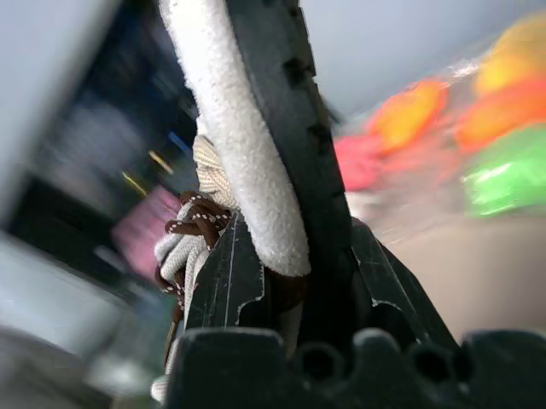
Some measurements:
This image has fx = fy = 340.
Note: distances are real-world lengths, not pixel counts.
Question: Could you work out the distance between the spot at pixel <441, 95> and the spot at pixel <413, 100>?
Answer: Close to 1.3 inches.

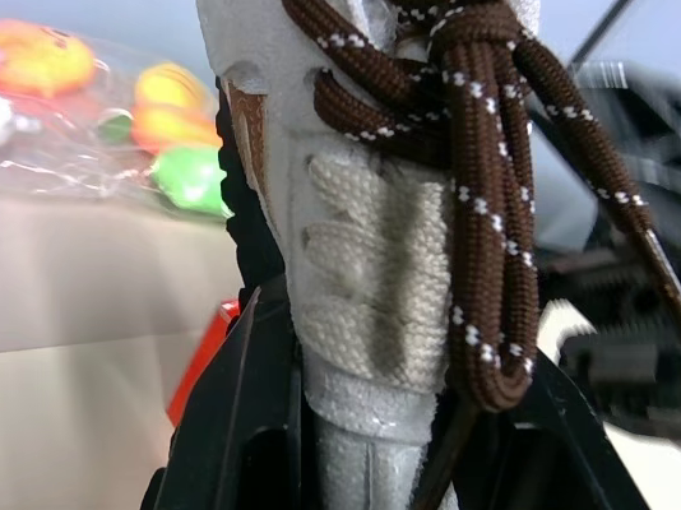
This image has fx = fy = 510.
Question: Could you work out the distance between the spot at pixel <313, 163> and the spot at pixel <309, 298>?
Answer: Close to 0.7 inches.

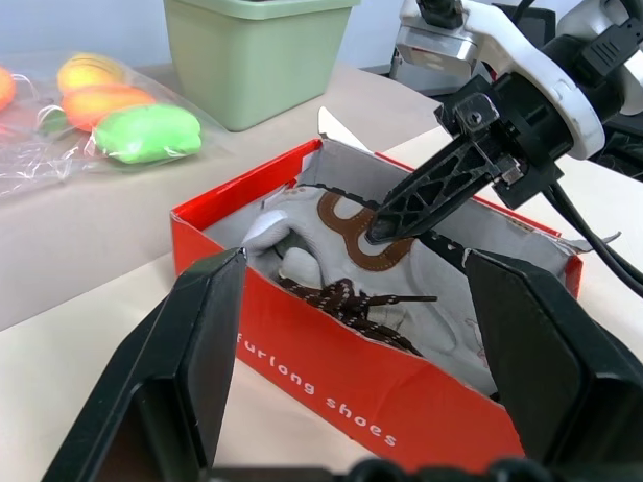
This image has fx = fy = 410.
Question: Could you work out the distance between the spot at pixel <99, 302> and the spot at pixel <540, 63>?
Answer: Close to 10.8 inches.

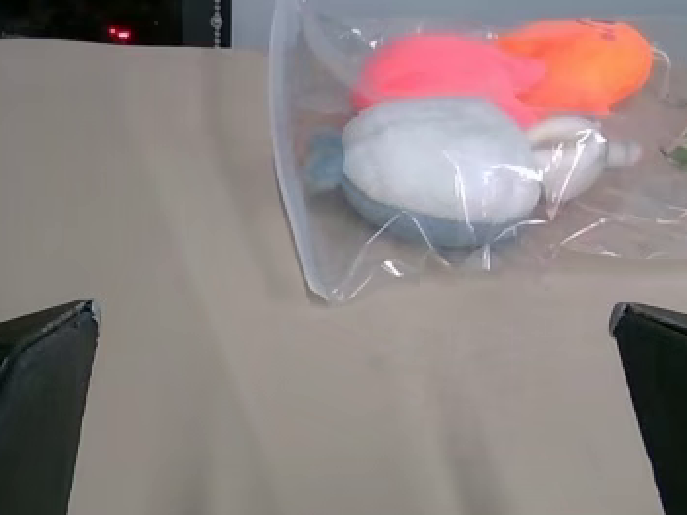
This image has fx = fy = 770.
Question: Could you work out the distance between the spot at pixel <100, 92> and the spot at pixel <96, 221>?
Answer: Close to 5.4 inches.

